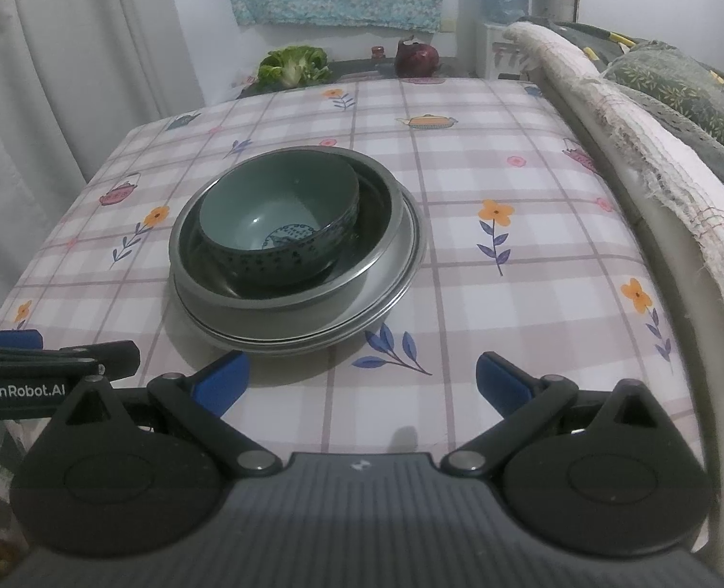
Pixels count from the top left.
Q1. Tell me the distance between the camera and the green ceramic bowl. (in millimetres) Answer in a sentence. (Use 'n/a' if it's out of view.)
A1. The camera is 284 mm from the green ceramic bowl.

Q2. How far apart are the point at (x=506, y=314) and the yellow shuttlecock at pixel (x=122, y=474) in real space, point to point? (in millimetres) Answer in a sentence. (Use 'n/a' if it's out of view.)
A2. n/a

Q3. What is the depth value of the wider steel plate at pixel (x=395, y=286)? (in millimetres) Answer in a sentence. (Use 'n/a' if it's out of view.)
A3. It's 221 mm away.

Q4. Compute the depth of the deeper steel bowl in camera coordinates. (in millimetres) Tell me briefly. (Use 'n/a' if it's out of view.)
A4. Estimated at 236 mm.

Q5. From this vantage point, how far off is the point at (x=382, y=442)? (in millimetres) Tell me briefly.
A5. Roughly 196 mm from the viewpoint.

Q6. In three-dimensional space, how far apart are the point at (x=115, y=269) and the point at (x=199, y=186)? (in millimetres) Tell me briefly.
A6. Around 145 mm, point to point.

